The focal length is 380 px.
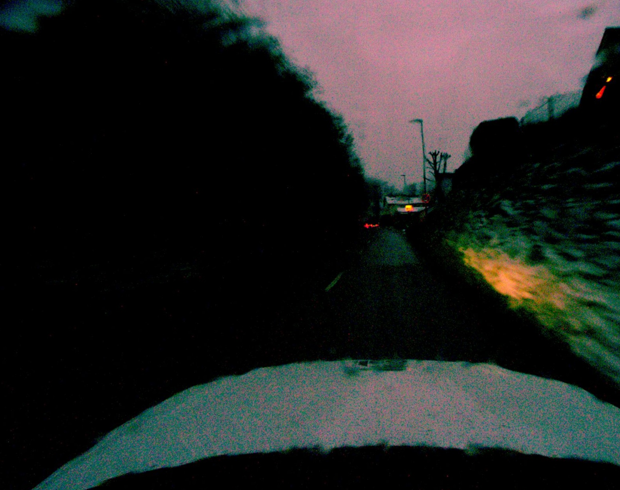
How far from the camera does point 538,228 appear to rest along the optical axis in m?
6.04

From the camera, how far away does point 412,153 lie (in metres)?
22.3

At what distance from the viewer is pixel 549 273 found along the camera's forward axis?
188 inches

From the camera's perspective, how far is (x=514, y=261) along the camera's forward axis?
19.1ft

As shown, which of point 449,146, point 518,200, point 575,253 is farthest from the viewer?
point 449,146

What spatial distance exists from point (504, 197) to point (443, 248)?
8.28 ft

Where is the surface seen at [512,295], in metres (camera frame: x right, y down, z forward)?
(3.01, 0.74, 5.10)

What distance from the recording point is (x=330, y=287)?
8905mm

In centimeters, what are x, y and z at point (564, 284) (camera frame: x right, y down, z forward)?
(326, 51, 430)

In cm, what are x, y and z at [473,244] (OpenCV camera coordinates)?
(392, 0, 823)

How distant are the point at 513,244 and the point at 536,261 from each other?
125cm

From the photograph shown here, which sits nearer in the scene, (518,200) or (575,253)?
(575,253)

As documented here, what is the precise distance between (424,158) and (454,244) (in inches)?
555

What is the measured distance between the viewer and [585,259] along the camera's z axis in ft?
14.4

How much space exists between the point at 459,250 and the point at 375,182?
30.8 metres

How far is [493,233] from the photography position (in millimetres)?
7693

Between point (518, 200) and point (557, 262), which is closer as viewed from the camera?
point (557, 262)

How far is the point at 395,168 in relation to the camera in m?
22.9

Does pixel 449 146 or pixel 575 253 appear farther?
pixel 449 146

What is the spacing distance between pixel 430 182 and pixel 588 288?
64.0 feet

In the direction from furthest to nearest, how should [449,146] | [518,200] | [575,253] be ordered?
[449,146], [518,200], [575,253]

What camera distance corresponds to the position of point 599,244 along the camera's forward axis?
169 inches

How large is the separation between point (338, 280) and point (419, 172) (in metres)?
15.0
